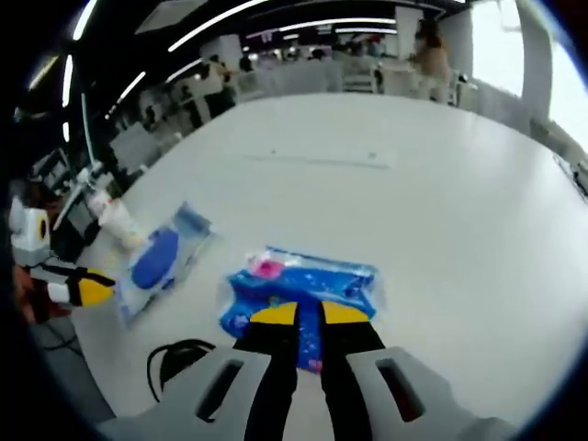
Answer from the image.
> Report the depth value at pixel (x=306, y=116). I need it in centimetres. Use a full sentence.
The camera sees pixel (x=306, y=116) at a depth of 53.3 cm.
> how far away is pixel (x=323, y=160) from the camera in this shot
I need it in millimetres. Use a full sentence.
The distance between the lens and pixel (x=323, y=160) is 334 mm.
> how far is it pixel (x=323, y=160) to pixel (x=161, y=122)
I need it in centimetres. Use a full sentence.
The direct distance between pixel (x=323, y=160) and pixel (x=161, y=122) works out to 418.0 cm.
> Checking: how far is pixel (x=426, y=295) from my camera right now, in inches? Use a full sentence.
The z-distance from the camera to pixel (x=426, y=295) is 5.9 in.
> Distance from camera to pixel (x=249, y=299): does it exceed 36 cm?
No
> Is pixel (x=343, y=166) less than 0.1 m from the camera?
No
